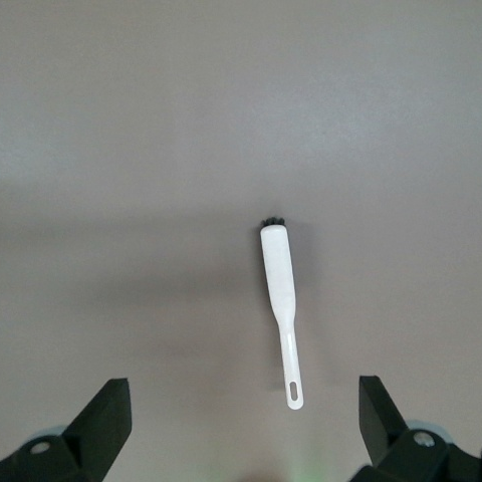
Input: How far is the brush @ (281, 296) in front of your fingers, counting only the direction they point?
a) 42 centimetres
b) 22 centimetres
c) 6 centimetres
d) 11 centimetres
Output: a) 42 centimetres
Input: lateral delta fingertips to the brush @ (281, 296)
a) left: 3 centimetres
b) right: 3 centimetres
Output: b) right: 3 centimetres
